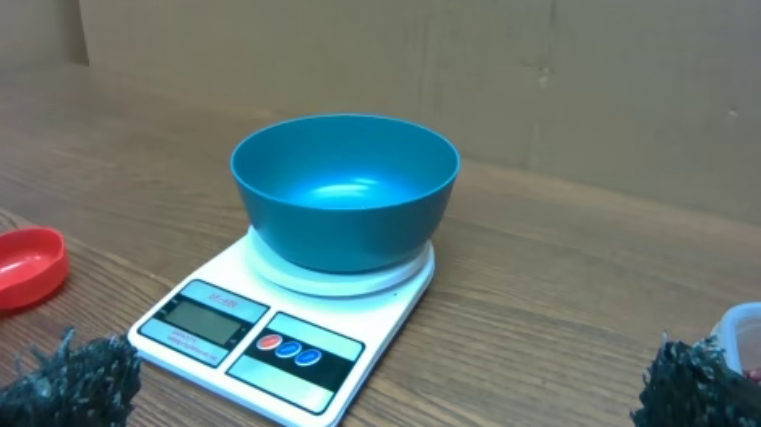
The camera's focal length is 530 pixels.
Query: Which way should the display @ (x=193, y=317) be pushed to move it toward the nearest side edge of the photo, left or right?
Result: left
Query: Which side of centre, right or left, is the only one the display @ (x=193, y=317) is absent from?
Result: right
